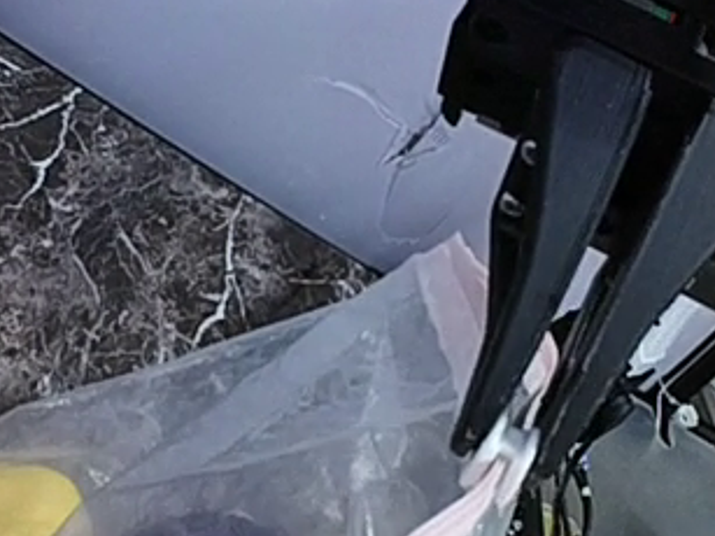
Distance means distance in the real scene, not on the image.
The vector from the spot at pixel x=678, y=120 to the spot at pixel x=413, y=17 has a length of 55 cm.
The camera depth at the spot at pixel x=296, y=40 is 68 cm.
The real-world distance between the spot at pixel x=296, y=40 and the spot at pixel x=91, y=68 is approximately 20 cm.
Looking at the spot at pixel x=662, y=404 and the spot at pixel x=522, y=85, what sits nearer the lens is the spot at pixel x=522, y=85.
